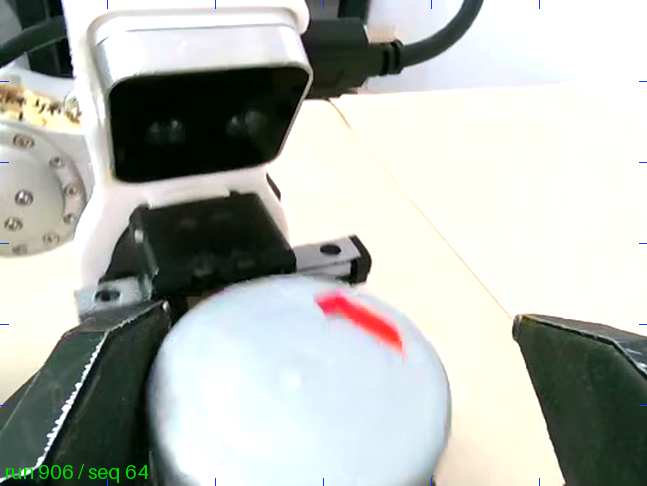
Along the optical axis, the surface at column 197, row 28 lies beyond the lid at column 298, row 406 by 2.4 cm.
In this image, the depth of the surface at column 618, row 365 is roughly 7.4 cm.
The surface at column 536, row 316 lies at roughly 9.9 cm from the camera.
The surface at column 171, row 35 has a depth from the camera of 10.3 cm.
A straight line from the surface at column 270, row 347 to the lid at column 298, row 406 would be 1.2 cm long.
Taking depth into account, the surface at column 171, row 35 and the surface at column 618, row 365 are 9.2 cm apart.
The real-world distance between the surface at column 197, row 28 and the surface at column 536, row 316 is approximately 8.2 cm.
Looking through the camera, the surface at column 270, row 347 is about 8.9 cm away.
